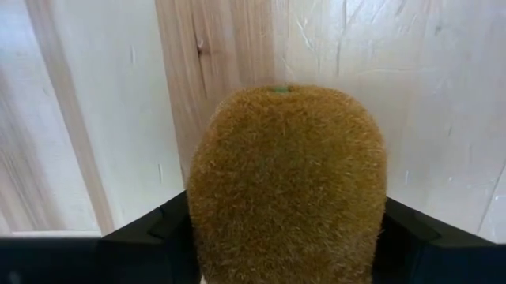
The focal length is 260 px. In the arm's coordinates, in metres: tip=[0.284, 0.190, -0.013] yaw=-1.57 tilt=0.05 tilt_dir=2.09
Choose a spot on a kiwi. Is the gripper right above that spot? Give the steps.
Kiwi: pixel (286, 185)
Going straight down, the gripper lands at: (278, 186)
Gap right in the image ~ -0.001 m
Gap up in the image ~ 0.023 m
Image right, in the arm's axes = (cos(yaw), sin(yaw)) = (cos(-1.57), sin(-1.57)) = (0.001, -1.000)
Image up, in the arm's axes = (-sin(yaw), cos(yaw)) = (1.000, 0.001)
Move = gap right * image right + gap up * image up = -0.001 * (0.001, -1.000) + 0.023 * (1.000, 0.001) = (0.023, 0.001) m
New position = tip + move = (0.284, 0.190) + (0.023, 0.001) = (0.307, 0.191) m
Length of the move = sqrt(0.023**2 + 0.001**2) = 0.023 m
Lined up (within 0.02 m)? 0.023 >= 0.02, so no
